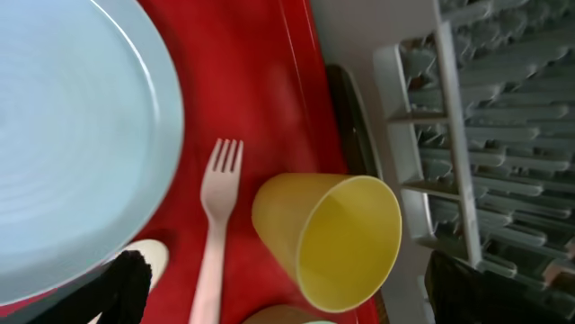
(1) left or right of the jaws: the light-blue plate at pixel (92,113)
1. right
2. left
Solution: 2
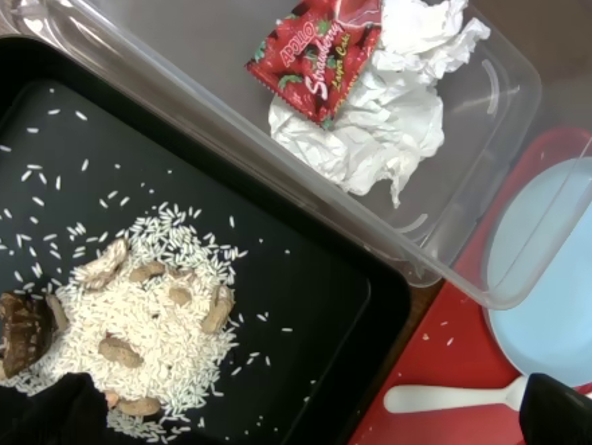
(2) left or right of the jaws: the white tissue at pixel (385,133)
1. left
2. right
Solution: 2
